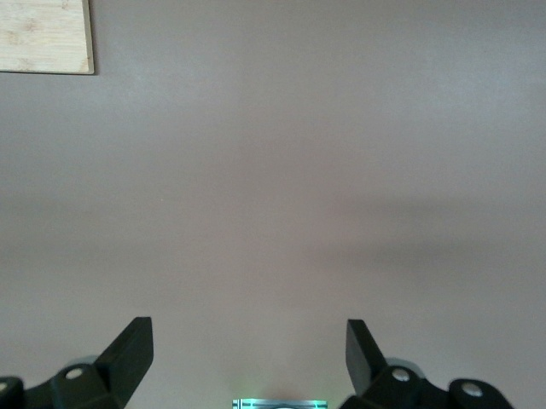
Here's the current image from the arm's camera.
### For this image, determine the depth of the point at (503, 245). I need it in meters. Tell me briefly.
From the lens, the point at (503, 245) is about 0.581 meters away.

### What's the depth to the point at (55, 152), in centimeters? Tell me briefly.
The distance between the lens and the point at (55, 152) is 55.3 centimeters.

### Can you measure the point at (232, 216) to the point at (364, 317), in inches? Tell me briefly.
Measured point to point, the point at (232, 216) and the point at (364, 317) are 12.3 inches apart.

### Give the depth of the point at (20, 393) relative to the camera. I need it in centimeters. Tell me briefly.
From where the picture was taken, the point at (20, 393) is about 10.1 centimeters away.

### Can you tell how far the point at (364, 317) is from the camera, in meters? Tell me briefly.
The estimated depth of the point at (364, 317) from the camera is 0.617 meters.

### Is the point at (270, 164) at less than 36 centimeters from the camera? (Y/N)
N

